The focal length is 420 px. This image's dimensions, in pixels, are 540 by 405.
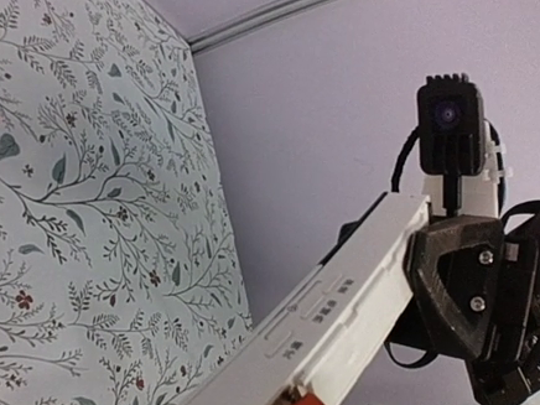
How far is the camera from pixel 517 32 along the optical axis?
664mm

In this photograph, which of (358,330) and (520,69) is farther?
(520,69)

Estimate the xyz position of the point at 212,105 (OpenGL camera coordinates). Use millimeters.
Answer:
(-111, 190, -808)

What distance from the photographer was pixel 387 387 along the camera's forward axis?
65.7cm

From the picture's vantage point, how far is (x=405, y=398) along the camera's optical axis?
2.116 ft

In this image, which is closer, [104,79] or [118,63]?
[104,79]

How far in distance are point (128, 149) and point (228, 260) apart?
10.09 inches

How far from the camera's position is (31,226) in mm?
276

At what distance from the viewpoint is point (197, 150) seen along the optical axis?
0.643 meters

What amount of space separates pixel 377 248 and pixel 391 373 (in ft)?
2.029

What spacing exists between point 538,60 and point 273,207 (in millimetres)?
570

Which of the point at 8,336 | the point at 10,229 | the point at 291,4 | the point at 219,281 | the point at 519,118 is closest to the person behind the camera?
the point at 8,336

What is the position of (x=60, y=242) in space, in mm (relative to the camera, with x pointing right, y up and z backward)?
(-163, -31, -301)

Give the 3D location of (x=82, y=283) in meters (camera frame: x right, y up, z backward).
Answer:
(-0.151, -0.065, -0.313)

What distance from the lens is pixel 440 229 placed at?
146 millimetres

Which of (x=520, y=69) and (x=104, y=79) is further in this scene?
(x=520, y=69)

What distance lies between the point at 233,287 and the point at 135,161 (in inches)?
10.17

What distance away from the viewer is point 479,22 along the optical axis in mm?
687

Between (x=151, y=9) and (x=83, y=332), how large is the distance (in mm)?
589

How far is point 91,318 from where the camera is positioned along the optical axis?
1.012 feet

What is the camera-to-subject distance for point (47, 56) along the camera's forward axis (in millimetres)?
344

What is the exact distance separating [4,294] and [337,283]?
0.225 meters

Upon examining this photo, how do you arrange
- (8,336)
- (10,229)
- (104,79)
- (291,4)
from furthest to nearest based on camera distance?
1. (291,4)
2. (104,79)
3. (10,229)
4. (8,336)
